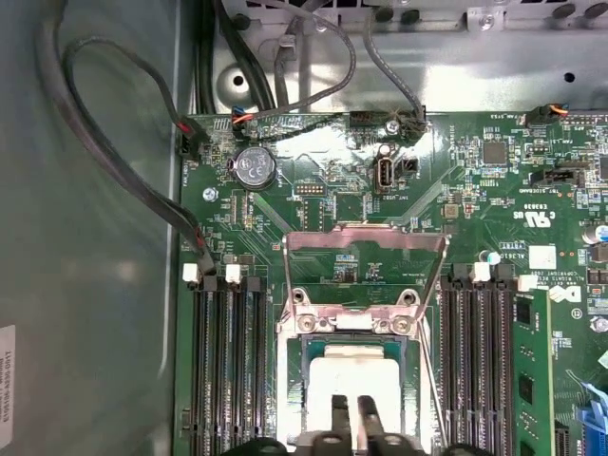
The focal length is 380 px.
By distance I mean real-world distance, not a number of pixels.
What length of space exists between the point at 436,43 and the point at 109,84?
166mm

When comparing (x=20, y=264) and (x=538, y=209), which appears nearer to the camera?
(x=20, y=264)

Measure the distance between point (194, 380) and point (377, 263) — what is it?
109 mm

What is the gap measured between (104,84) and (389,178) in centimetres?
13.0

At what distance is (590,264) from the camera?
0.634 ft

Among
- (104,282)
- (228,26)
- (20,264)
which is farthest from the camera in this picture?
(228,26)

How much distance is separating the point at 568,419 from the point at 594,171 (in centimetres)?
12.8

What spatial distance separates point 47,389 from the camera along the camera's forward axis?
4.77 inches

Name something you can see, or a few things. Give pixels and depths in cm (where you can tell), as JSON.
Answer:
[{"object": "coin battery", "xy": [255, 167], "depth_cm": 18.7}, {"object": "cover", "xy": [366, 238]}, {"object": "cpu", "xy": [382, 372]}]

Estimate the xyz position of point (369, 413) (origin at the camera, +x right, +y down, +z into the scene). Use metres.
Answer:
(0.022, 0.063, 0.130)

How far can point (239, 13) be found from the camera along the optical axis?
20.9 cm

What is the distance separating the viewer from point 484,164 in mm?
193

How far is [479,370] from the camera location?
7.38 inches

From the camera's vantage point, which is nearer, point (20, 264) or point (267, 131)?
point (20, 264)

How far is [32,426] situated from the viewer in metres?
0.115

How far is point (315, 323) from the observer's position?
184 mm

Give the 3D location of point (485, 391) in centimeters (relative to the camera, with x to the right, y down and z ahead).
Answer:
(9.1, 7.9, 18.7)

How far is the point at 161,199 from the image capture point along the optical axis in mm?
138
